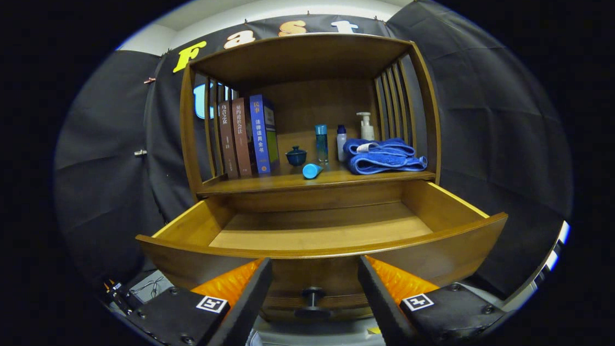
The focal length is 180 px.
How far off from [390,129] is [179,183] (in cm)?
133.4

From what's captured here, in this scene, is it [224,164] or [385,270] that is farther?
[224,164]

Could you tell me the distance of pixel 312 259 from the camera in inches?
5.43

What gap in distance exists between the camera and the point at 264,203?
463 millimetres

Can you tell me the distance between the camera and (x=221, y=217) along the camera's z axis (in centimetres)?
40.7

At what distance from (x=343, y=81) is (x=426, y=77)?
1.257ft

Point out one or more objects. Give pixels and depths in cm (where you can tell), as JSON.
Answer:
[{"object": "drawer", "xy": [322, 226]}, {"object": "blue cylinder", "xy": [312, 170], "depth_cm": 38.1}, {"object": "cabinet", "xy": [311, 122]}, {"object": "knob", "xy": [313, 296]}, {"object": "pump bottle", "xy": [366, 126], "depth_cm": 54.8}, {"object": "folded towel", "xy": [383, 156], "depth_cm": 36.1}]

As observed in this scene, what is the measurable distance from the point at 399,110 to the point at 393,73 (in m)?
0.150

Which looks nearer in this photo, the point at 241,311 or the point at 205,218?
the point at 241,311

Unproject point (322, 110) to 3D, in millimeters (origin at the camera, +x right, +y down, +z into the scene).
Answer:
(53, -265, 628)

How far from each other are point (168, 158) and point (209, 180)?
0.960 m

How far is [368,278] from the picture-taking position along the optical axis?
99 mm

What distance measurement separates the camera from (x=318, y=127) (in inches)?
20.79

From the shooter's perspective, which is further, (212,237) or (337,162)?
(337,162)

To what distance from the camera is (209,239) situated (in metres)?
0.339

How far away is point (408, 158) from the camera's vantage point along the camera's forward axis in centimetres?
36.9

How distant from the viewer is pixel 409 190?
392mm

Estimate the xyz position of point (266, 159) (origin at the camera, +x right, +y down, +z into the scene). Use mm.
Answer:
(-122, -47, 520)
